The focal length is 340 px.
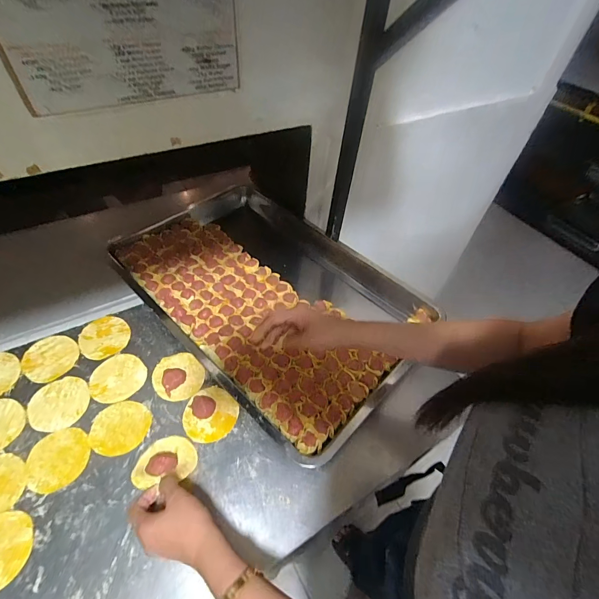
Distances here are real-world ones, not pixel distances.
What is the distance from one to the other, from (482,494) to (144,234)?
0.731m

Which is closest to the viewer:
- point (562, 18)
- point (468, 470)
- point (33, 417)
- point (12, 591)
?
point (468, 470)

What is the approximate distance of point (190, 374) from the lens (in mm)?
564

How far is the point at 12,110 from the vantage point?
0.408m

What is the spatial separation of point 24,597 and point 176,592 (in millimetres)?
166

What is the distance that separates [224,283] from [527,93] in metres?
0.931

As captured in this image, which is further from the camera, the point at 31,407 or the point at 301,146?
the point at 301,146

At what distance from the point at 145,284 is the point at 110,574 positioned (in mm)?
435

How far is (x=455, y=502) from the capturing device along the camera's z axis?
0.213 meters

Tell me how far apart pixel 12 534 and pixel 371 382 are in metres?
0.510

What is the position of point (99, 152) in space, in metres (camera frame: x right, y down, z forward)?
(-0.284, -0.209, 0.481)

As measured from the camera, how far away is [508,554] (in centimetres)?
17.0

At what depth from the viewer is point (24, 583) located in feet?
1.270

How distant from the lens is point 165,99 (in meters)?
0.474

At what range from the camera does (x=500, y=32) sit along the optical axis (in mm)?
716

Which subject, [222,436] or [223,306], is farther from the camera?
[223,306]

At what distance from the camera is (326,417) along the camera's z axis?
510 mm

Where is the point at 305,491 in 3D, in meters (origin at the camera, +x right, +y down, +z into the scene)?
(0.008, 0.264, 0.467)

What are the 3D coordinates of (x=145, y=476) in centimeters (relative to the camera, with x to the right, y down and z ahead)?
(-20.3, 23.3, 44.7)

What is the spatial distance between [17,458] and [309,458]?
401 millimetres

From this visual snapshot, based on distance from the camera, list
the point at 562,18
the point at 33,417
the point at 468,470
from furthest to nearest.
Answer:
the point at 562,18
the point at 33,417
the point at 468,470

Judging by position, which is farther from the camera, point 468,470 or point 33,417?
point 33,417

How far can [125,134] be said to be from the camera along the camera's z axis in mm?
484
